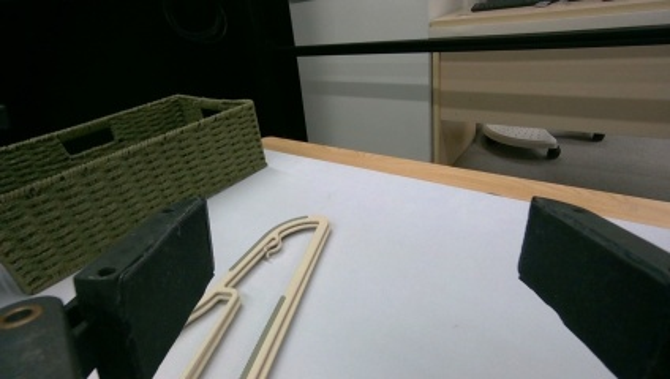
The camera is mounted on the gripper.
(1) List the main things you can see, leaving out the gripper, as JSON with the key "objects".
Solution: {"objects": ["woven basket", "clothes hanger", "white tabletop with wooden edge", "black horizontal bar", "chair base with casters"]}
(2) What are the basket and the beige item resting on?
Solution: a white tabletop
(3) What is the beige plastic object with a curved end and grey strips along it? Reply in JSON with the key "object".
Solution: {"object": "clothes hanger"}
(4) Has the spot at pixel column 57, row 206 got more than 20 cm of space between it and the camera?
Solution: yes
